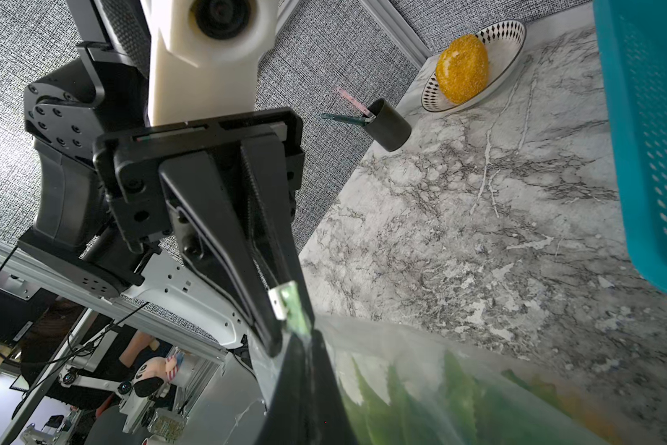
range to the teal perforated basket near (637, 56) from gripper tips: 41cm
